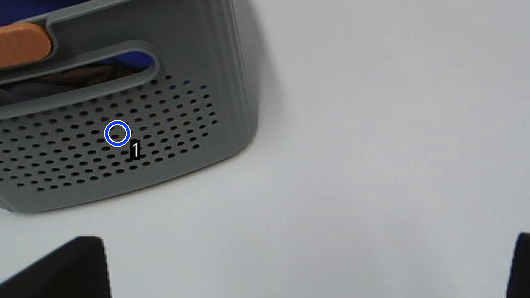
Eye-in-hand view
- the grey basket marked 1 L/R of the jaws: left
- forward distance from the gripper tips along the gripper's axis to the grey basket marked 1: 0.253 metres
